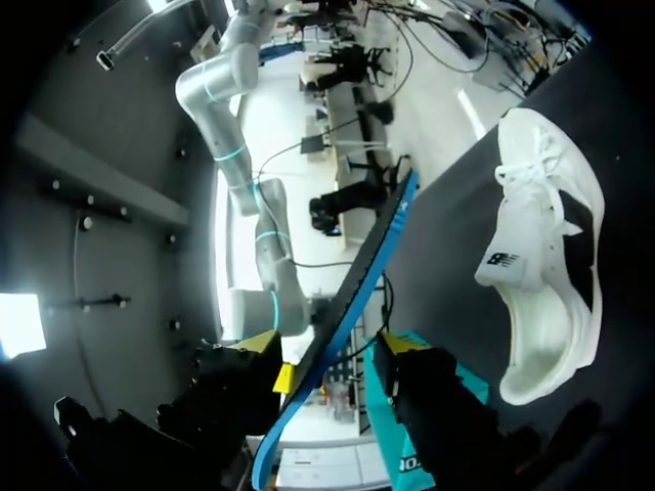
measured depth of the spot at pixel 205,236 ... 3.09 m
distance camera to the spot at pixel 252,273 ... 3.21 m
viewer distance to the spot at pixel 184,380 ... 2.28 m
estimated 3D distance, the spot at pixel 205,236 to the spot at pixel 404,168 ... 3.07 m
